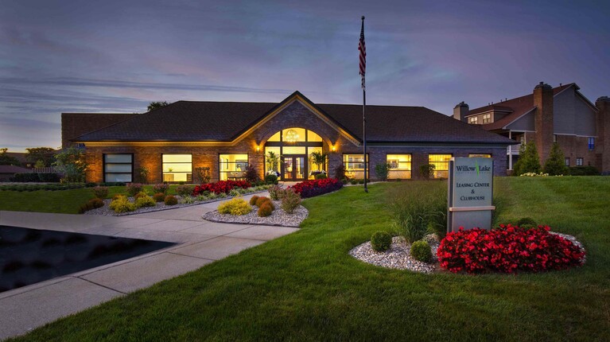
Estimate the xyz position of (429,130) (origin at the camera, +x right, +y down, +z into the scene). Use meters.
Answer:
(11.53, -3.71, 29.34)

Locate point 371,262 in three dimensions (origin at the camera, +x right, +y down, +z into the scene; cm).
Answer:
(121, 167, 581)

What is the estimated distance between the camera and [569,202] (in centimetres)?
1062

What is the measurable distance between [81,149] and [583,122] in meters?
55.5

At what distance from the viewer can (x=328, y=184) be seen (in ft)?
58.2

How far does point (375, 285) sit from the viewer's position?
4.64m

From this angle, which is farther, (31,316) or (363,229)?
(363,229)

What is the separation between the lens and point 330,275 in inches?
197

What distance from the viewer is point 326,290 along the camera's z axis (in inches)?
175

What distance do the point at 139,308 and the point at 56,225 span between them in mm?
8585

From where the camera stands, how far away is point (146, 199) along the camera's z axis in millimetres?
13641

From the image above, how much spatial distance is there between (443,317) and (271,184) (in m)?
18.8

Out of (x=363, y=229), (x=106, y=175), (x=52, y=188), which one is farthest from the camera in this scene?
(x=106, y=175)

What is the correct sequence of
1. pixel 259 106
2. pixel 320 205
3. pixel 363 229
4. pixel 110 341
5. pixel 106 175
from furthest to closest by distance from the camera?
pixel 259 106 > pixel 106 175 > pixel 320 205 > pixel 363 229 > pixel 110 341

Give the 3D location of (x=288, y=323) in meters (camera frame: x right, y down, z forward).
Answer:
(-0.19, 1.71, 3.57)

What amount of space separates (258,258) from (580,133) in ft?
162

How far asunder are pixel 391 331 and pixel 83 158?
2905 cm

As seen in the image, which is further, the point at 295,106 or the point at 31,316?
the point at 295,106

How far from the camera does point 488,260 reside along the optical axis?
16.8ft

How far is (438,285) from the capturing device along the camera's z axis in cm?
461

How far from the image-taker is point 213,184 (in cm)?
1734

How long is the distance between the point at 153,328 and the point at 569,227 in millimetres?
8998

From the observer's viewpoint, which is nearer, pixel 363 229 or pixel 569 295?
pixel 569 295
